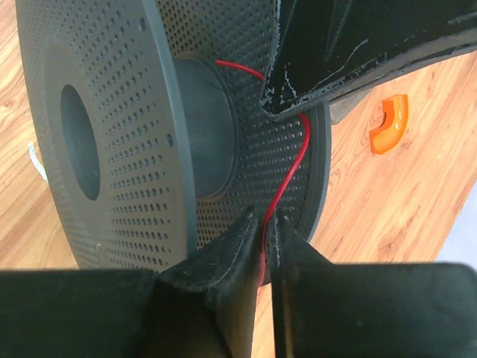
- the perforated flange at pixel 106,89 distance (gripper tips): 82 millimetres.
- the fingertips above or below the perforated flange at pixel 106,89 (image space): Below.
